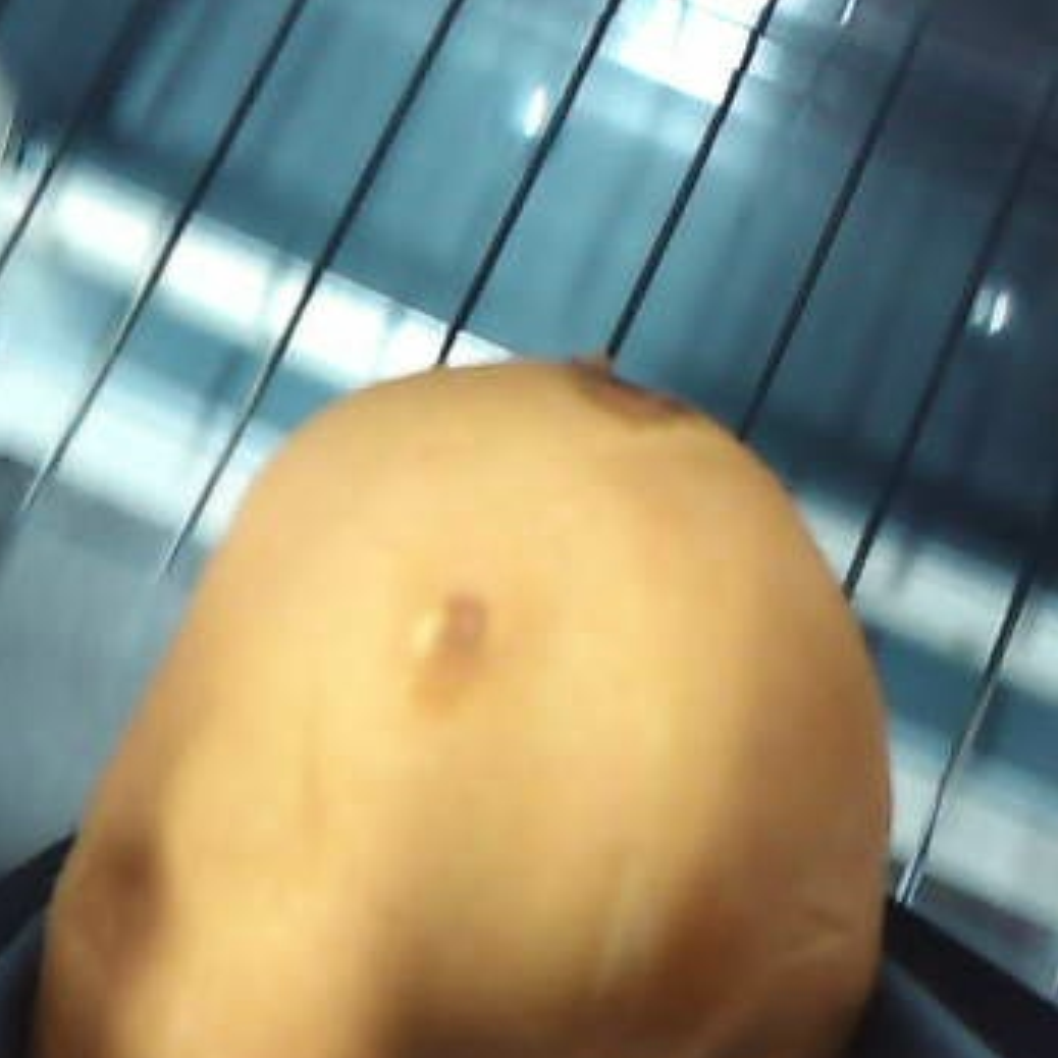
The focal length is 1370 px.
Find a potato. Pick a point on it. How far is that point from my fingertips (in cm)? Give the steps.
Where the fingertips would meet: at (448, 869), depth ≈ 13.4 cm
Potato: at (475, 851), depth ≈ 7.9 cm
Forward = object depth − fingertip depth = 7.9 − 13.4 = -5.5 cm
Right of the fingertips ≈ 0.2 cm
Down from the fingertips ≈ -1.2 cm
Distance = √(forward² + right² + down²) = √((-5.5)² + 0.2² + (-1.2)²) = 5.6 cm
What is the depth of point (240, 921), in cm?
8.1
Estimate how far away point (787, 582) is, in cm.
9.0
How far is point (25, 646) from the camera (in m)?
0.28
